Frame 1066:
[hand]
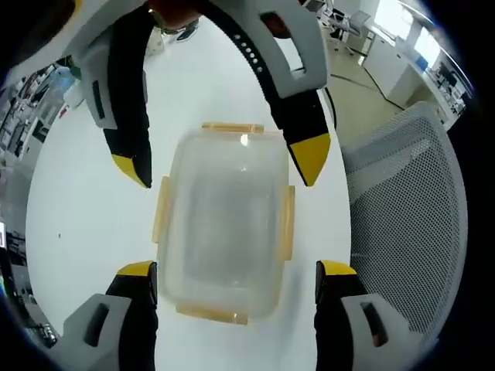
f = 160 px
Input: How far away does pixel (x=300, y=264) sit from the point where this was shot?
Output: approximately 18.0 cm
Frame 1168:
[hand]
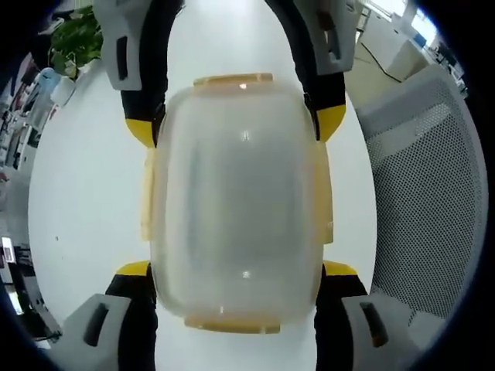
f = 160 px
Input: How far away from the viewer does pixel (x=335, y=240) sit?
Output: approximately 14.9 cm
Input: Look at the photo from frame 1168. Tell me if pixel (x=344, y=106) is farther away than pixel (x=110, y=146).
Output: no
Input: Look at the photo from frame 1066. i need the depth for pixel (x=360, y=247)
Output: approximately 19.3 cm
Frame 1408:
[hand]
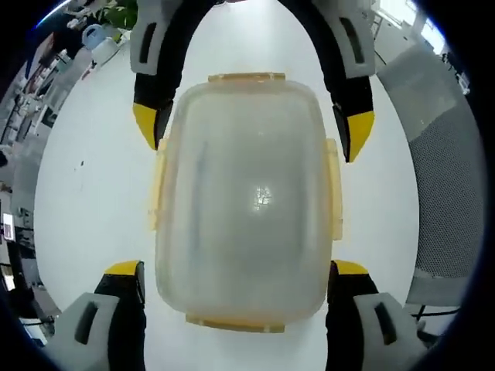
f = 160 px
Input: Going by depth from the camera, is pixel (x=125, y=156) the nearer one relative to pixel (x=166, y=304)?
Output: no
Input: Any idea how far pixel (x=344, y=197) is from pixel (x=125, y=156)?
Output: approximately 28.8 cm
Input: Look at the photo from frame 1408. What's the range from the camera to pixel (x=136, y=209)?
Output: approximately 17.3 cm
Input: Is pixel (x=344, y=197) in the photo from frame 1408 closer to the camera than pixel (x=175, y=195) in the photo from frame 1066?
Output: yes
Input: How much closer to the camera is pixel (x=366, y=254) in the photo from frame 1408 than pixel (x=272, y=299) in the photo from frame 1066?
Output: 3.4 cm
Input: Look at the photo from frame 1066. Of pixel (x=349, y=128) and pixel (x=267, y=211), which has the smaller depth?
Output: pixel (x=267, y=211)
